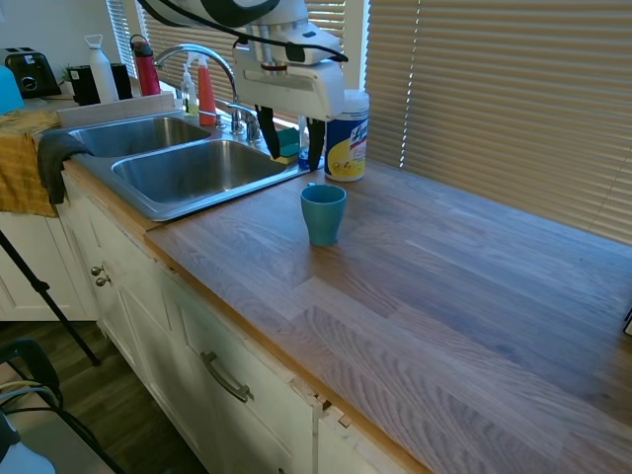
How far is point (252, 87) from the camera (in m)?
0.606
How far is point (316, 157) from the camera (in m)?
0.618
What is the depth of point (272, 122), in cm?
64.3
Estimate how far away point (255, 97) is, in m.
0.613
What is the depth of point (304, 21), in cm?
51.1
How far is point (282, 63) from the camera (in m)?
0.534
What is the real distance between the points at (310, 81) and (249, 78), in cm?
12.4
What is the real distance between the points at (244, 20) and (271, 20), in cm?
6.0
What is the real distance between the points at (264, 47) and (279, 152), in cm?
19.7
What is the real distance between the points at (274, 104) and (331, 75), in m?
0.119
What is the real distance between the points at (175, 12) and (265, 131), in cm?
22.8
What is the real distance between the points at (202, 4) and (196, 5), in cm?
1.3
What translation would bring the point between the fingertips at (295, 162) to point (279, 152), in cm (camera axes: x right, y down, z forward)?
-2.9, -2.1, 2.0
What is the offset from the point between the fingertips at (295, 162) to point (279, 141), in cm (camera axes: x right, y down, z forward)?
-2.8, -3.8, 1.1
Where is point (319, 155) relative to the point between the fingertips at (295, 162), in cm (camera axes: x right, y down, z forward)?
4.0, -0.4, -3.9
